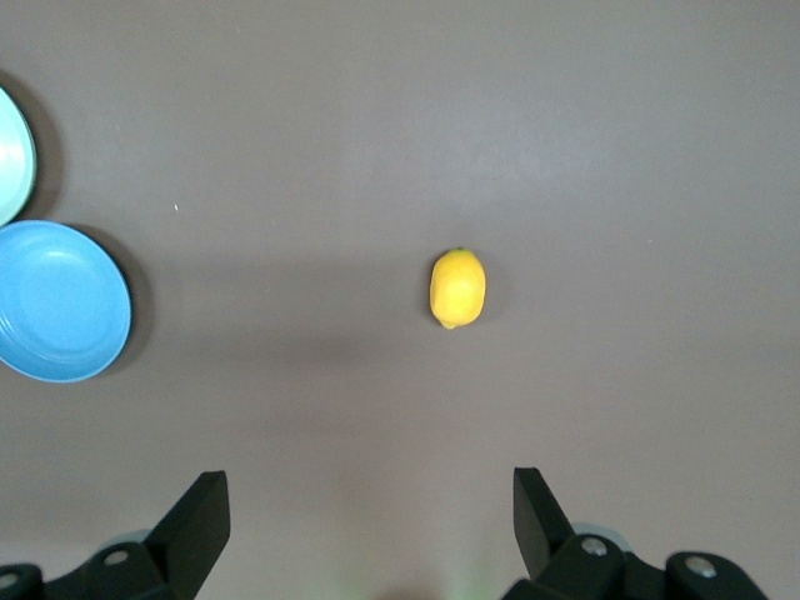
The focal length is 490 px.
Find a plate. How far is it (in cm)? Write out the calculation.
Location: (65, 296)
Endpoints: (65, 226), (65, 381)
Size in pixels = 381 − 226 = 155 px
True size ≈ 19.3 cm
Distance from the camera = focal length × true size / size in pixels = 490 × 19.3 / 155 = 61.0 cm
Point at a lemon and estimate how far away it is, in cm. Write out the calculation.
Location: (459, 278)
Endpoints: (458, 248), (458, 325)
Size in pixels = 325 − 248 = 77 px
True size ≈ 8.7 cm
Distance from the camera = focal length × true size / size in pixels = 490 × 8.7 / 77 = 55.4 cm
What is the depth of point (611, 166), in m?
0.541
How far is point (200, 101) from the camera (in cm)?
54.1
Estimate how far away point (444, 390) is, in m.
0.608
